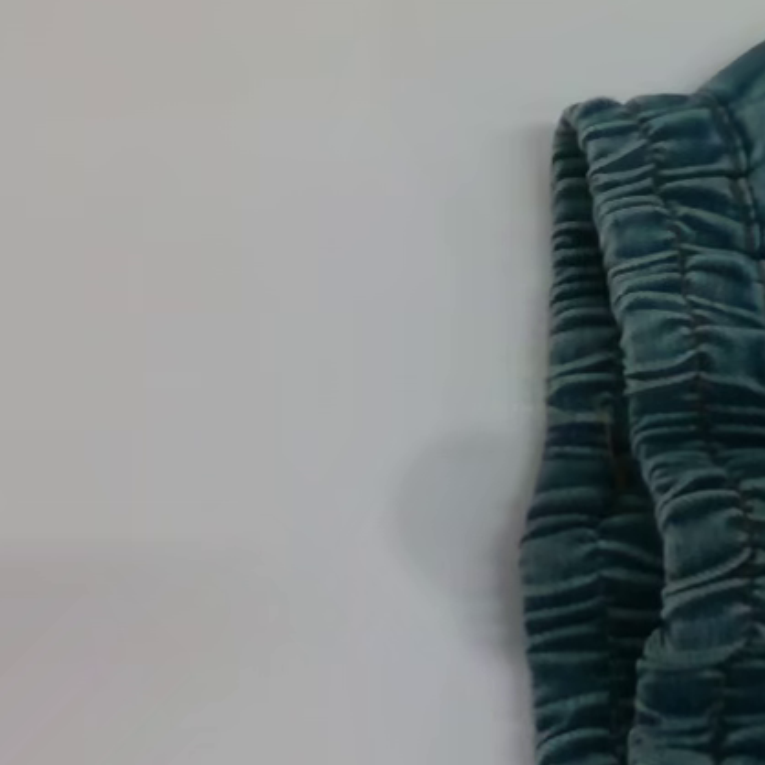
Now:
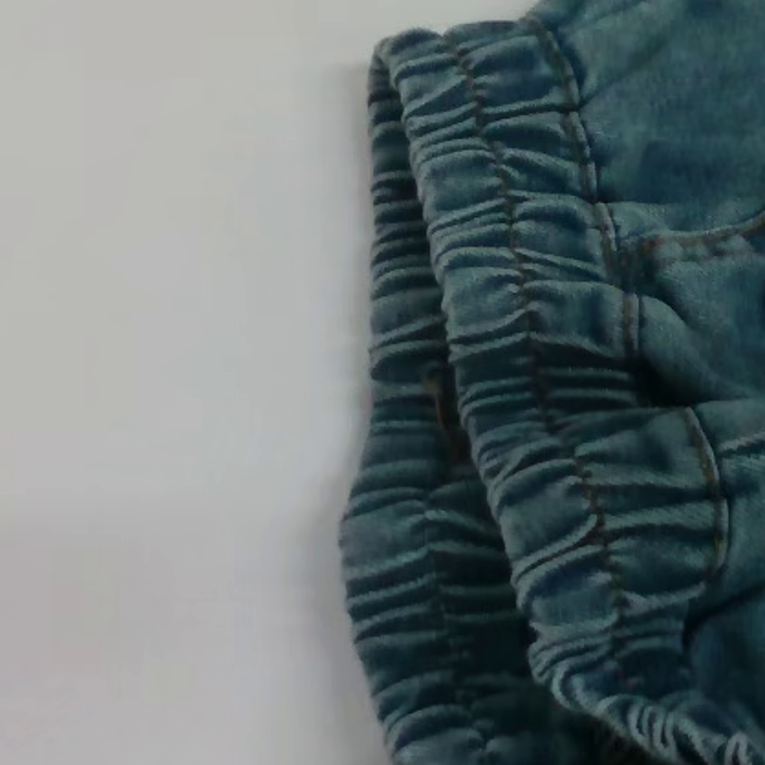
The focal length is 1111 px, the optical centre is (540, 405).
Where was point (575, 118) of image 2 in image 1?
[743, 183]
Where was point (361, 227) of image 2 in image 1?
[540, 270]
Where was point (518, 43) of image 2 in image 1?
[692, 114]
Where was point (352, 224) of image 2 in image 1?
[532, 266]
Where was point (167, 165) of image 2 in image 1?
[371, 204]
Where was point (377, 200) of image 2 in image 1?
[558, 246]
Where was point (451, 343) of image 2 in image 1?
[627, 377]
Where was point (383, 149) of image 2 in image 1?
[565, 201]
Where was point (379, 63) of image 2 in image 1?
[566, 125]
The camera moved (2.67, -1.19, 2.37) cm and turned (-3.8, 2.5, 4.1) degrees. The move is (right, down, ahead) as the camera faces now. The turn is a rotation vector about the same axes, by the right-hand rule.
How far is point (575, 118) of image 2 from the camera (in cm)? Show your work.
Same point in image 1: (743, 183)
Lens distortion: small
Without the rotation = (743, 183) rotated by (3.8, -2.5, -4.1) degrees = (677, 95)
Shift in x = 677 - 575 = 102 px
Pixels from centre = 677 - 540 = 137 px
Depth = (focal length * move right - pixels from centre * move ahead) / shift = (1111 * 2.67 - 137 * 2.37) / 102 = (2966.37 - 324.69) / 102 = 2641.68 / 102 = 25.9 cm
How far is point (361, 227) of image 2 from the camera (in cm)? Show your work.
Same point in image 1: (540, 270)
Lens distortion: small
Without the rotation = (540, 270) rotated by (3.8, -2.5, -4.1) degrees = (479, 196)
Shift in x = 479 - 361 = 118 px
Pixels from centre = 479 - 540 = -61 px
Depth = (focal length * move right - pixels from centre * move ahead) / shift = (1111 * 2.67 - (-61) * 2.37) / 118 = (2966.37 - (-144.57)) / 118 = 3110.94 / 118 = 26.4 cm
